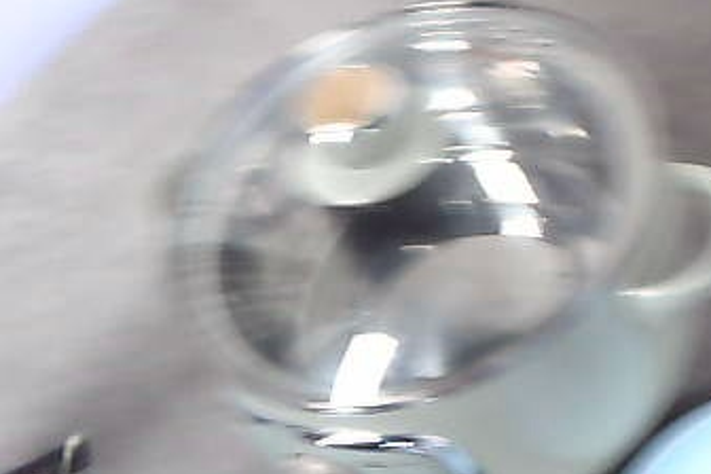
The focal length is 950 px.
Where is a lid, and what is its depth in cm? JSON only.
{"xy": [326, 231], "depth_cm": 52.4}
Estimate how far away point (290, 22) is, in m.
0.783
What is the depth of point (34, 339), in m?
0.663
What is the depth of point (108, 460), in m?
0.580
